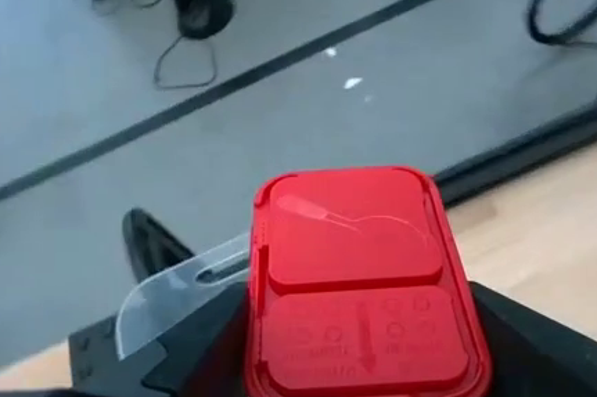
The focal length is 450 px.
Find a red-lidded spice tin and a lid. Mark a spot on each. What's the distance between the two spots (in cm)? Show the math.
Red-lidded spice tin: at (359, 303), depth ≈ 8.8 cm
Lid: at (280, 392), depth ≈ 7.9 cm
Offset across the image ≈ 2.1 cm
Depth offset = 8.8 − 7.9 = 0.9 cm
Straight-line distance = √(offset across the image² + depth offset²) = √(2.1² + 0.9²) = 2.3 cm
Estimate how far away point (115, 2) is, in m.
2.026
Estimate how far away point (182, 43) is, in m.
1.783
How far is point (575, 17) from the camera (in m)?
1.358
